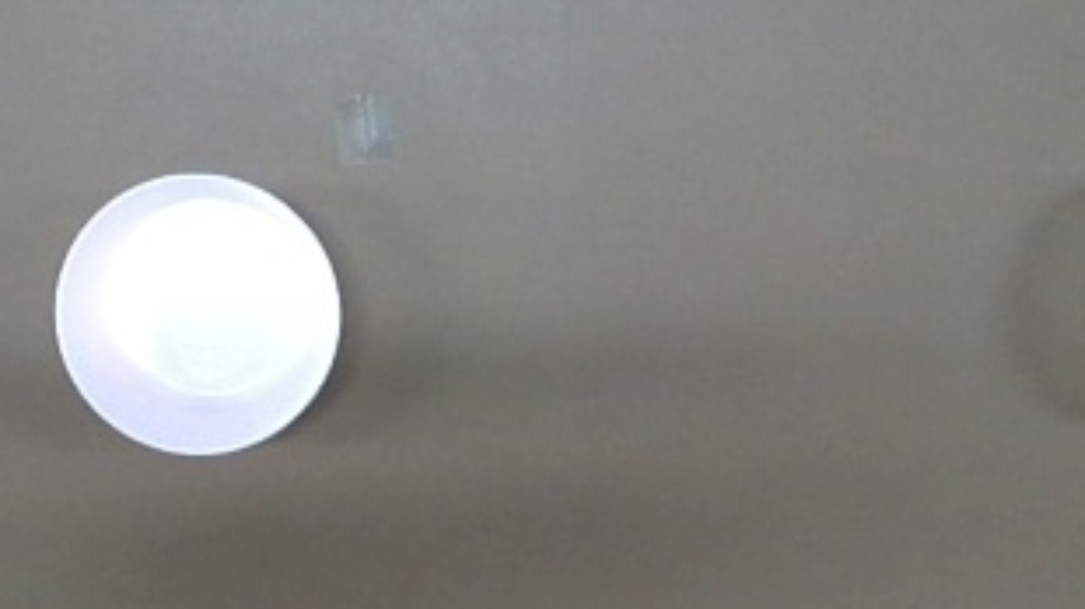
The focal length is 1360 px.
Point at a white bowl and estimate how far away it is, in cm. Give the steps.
Location: (201, 309)
Endpoints: (57, 315), (337, 315)
Apparent size = 337 − 57 = 280 px
Physical size ≈ 12.1 cm
Distance = focal length × physical size ÷ apparent size = 1360 × 12.1 ÷ 280 = 58.8 cm
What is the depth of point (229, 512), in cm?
61.9
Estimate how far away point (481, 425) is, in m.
0.615
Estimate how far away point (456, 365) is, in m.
0.612
